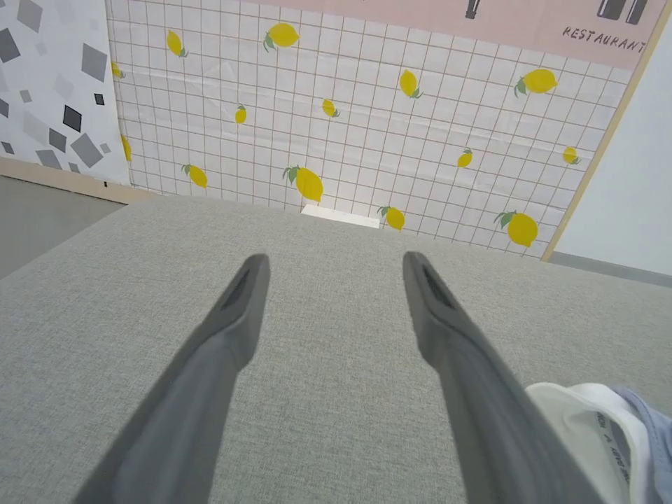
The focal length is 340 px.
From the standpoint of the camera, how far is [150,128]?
0.938 m

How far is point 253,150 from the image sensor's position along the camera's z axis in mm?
927

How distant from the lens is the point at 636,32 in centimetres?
67.5

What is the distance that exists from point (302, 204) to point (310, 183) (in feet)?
0.232

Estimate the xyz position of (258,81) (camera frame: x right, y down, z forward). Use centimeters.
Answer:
(-19.5, -43.1, 83.0)

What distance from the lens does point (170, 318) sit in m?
0.258

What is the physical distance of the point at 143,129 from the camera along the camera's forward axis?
37.15 inches

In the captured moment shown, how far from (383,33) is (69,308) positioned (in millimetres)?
787

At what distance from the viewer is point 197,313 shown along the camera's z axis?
0.265 metres

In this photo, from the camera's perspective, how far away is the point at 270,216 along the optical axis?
1.410ft

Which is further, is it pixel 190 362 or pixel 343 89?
pixel 343 89

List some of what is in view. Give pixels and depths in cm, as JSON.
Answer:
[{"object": "lemon-patterned panel", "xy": [367, 104], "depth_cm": 82.2}]

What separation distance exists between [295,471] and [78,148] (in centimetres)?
122.8

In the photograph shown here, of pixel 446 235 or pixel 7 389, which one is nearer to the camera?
pixel 7 389

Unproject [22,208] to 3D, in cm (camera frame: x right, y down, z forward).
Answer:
(-98.9, -13.5, 100.3)

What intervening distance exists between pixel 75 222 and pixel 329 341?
1.080 meters

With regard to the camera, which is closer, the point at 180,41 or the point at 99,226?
the point at 99,226

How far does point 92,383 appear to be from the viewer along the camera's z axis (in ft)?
0.680
